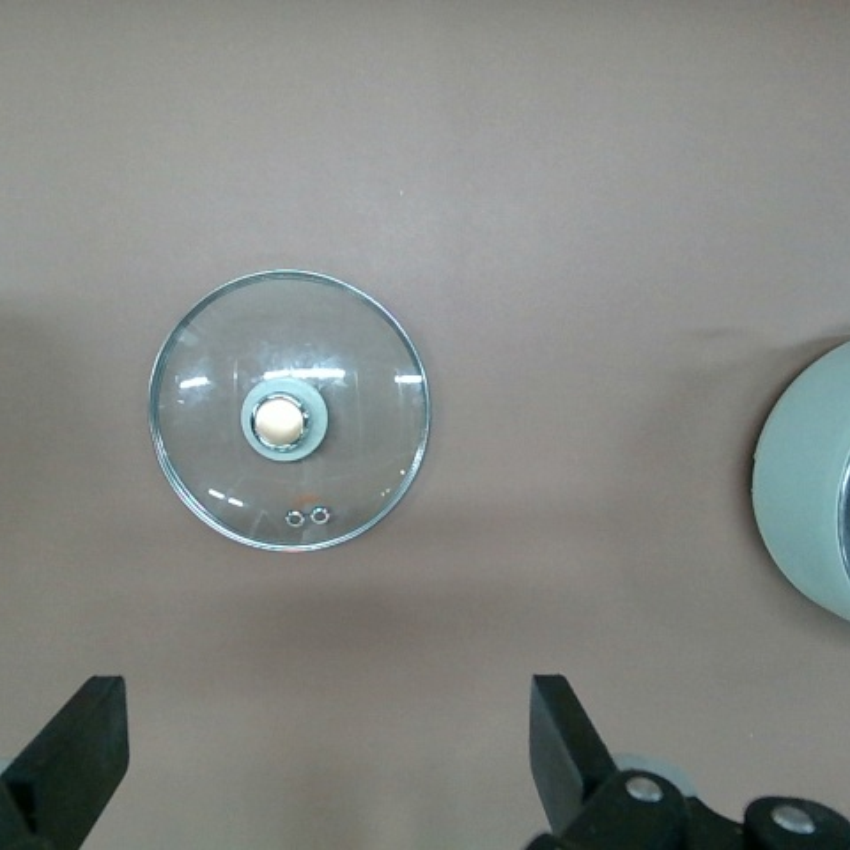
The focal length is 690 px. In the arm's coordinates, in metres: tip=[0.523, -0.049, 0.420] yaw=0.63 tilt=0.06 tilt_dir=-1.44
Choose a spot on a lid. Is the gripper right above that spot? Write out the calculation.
Lid: at (209, 408)
Going straight down, the gripper lands at: (377, 434)
Error right in the image ≈ -0.143 m
Error up in the image ≈ 0.025 m
Image right, in the arm's axes = (cos(yaw), sin(yaw)) = (cos(0.63), sin(0.63)) = (0.808, 0.589)
Image up, in the arm's axes = (-sin(yaw), cos(yaw)) = (-0.589, 0.808)
Move = error right × image right + error up × image up = -0.143 × (0.808, 0.589) + 0.025 × (-0.589, 0.808) = (-0.130, -0.064) m
Target = tip + move = (0.523, -0.049) + (-0.130, -0.064) = (0.393, -0.113) m
Distance to move = √((-0.130)² + (-0.064)²) = 0.145 m
Lined up (within 0.02 m)? 0.145 ≥ 0.02, so no
